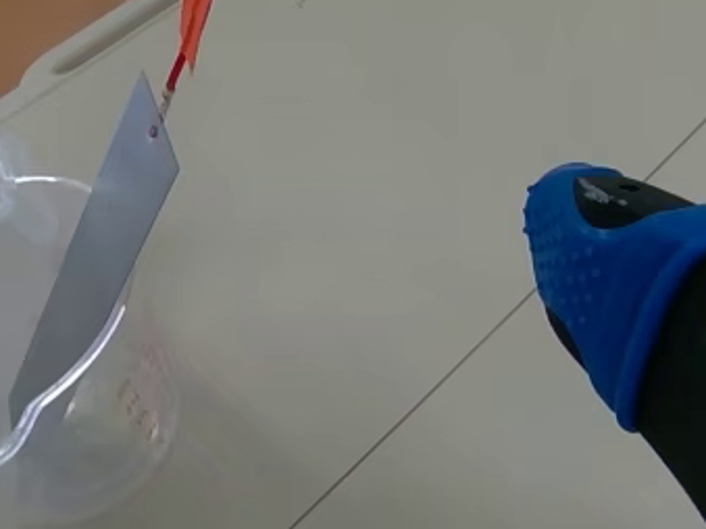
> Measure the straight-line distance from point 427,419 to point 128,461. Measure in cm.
10.3 cm.
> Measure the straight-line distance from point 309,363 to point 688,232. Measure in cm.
22.8 cm.
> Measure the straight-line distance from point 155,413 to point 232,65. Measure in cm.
20.0 cm.
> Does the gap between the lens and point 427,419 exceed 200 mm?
Yes.
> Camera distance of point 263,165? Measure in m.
0.366 m.
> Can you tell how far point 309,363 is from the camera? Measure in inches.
12.2 in.
